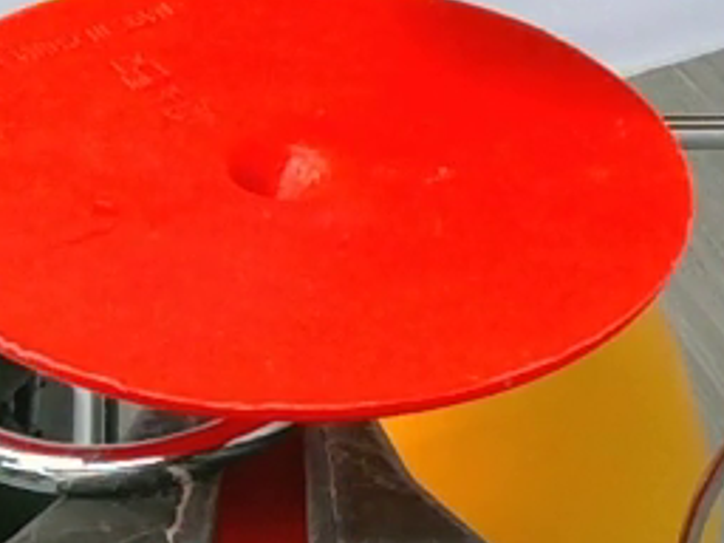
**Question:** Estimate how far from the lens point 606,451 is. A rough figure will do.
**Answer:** roughly 23 cm

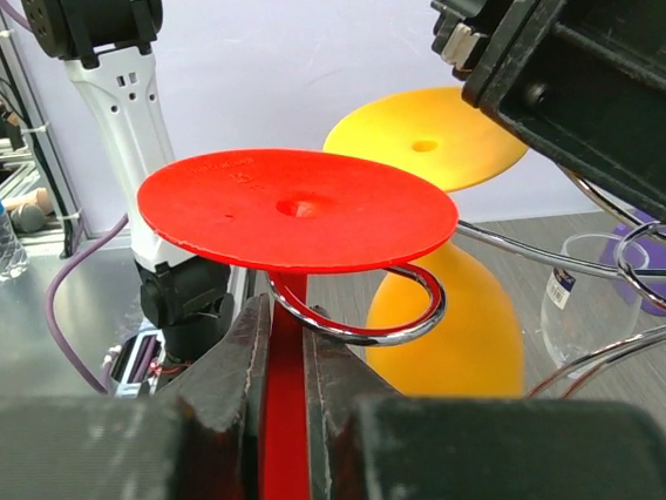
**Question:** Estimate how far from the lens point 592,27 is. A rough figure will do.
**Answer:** roughly 11 cm

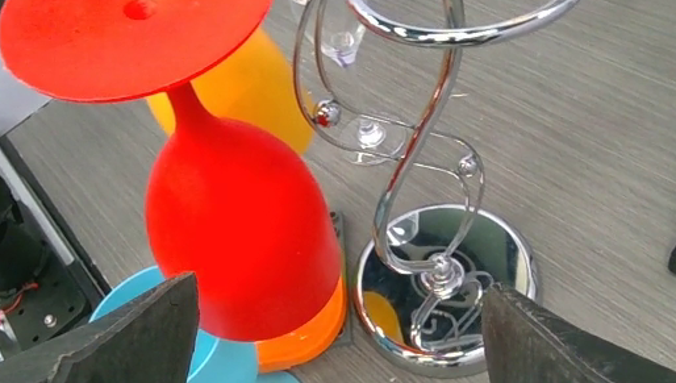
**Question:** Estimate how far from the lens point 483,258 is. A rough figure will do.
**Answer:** roughly 44 cm

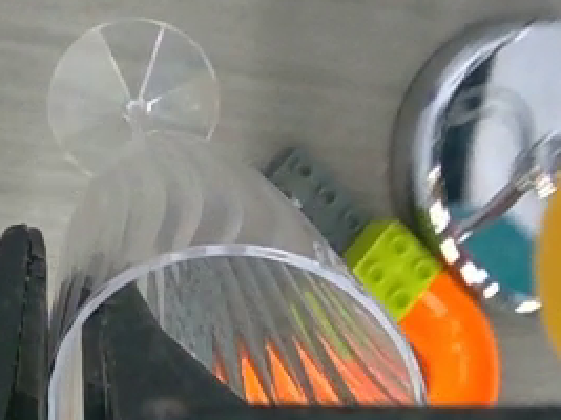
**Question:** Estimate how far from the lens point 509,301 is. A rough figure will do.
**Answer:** roughly 46 cm

